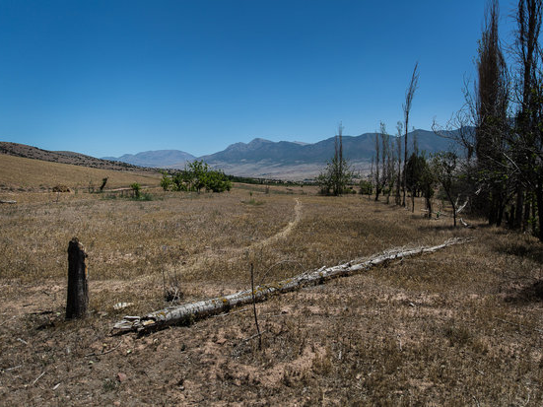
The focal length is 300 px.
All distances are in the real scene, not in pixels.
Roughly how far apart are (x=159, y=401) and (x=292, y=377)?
78.6 inches

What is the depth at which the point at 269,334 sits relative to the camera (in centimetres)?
607

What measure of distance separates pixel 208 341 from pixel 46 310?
162 inches

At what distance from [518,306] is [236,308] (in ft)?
23.3

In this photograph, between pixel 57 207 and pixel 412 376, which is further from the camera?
pixel 57 207

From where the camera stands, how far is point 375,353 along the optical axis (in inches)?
212

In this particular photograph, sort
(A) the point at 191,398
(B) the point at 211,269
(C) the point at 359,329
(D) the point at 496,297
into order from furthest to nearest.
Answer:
(B) the point at 211,269
(D) the point at 496,297
(C) the point at 359,329
(A) the point at 191,398

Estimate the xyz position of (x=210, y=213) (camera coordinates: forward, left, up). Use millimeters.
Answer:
(24598, 5008, -827)

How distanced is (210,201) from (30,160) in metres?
67.3

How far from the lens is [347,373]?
4.88 metres

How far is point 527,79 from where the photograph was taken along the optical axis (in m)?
13.4

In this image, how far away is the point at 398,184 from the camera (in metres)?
39.2

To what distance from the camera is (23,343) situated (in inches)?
220

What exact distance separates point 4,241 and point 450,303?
1670 cm

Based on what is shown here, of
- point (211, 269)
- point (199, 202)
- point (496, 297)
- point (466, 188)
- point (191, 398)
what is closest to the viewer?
point (191, 398)

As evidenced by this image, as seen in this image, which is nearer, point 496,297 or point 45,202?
point 496,297

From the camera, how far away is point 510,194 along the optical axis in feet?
58.0

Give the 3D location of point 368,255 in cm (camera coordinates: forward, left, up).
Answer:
(1268, -414, -224)

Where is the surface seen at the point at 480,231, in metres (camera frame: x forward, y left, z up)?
(17.64, -12.54, -1.67)

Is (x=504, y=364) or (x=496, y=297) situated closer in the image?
(x=504, y=364)

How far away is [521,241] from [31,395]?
1816cm

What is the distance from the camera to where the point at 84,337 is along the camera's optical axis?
230 inches

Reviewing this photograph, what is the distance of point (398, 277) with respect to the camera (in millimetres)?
10098
